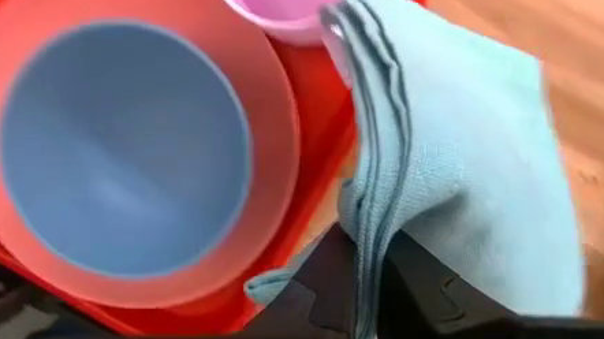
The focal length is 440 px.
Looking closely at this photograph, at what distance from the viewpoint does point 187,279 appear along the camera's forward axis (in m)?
0.330

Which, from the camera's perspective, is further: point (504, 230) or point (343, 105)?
point (343, 105)

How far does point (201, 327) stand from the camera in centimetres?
34.4

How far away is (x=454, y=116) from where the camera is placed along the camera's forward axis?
0.107 m

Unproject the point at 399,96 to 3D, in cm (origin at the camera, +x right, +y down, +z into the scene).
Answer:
(2.2, -1.6, 9.7)

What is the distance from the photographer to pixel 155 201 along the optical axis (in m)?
0.329

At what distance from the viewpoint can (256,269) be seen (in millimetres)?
335

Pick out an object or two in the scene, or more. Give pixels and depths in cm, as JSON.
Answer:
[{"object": "light blue cloth", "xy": [459, 149], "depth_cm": 10.5}]

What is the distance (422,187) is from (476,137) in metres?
0.028

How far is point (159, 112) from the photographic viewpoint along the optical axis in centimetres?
31.9

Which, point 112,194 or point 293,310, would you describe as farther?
point 112,194

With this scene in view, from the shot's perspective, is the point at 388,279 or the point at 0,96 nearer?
the point at 388,279

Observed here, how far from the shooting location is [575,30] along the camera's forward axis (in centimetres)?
29.9

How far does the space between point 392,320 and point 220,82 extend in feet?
0.839

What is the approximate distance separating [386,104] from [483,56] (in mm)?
50

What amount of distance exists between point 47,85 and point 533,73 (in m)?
0.274

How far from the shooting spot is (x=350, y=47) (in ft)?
0.323

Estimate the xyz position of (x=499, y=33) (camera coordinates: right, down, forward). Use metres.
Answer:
(0.139, -0.096, 0.305)
